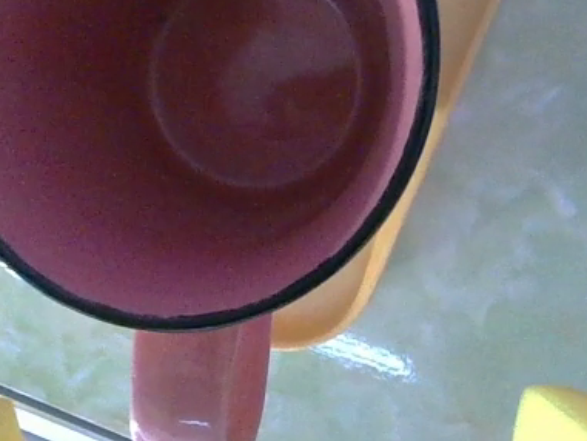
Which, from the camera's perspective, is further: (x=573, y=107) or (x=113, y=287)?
(x=573, y=107)

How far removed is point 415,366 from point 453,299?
2.9 cm

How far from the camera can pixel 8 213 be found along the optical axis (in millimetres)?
104

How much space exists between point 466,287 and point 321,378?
6.3 cm

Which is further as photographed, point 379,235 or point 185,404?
point 379,235

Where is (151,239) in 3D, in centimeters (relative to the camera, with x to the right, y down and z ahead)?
(-3.0, 0.4, 12.8)

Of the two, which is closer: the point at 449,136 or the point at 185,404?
the point at 185,404

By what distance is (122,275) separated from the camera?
109 millimetres

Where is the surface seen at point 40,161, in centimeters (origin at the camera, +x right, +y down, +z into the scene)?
(-5.2, -1.2, 11.9)

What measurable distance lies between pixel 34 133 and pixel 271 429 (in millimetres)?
157

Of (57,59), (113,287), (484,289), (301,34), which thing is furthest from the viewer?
(484,289)

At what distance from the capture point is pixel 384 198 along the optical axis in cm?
9.2

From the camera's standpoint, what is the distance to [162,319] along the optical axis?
0.326 ft

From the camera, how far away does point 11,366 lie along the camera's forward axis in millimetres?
237

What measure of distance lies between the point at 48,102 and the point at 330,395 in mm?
152

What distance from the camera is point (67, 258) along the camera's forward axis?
106mm

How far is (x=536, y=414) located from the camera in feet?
0.298

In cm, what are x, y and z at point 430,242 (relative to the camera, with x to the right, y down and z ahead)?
(4.8, 0.8, 21.5)

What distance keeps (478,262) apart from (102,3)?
149 millimetres

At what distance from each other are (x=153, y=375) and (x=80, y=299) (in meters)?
0.020

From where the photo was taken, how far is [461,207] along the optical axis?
0.211 m

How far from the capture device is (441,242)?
0.215 meters

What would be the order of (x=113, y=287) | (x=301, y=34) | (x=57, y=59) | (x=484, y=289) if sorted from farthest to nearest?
(x=484, y=289) → (x=301, y=34) → (x=57, y=59) → (x=113, y=287)
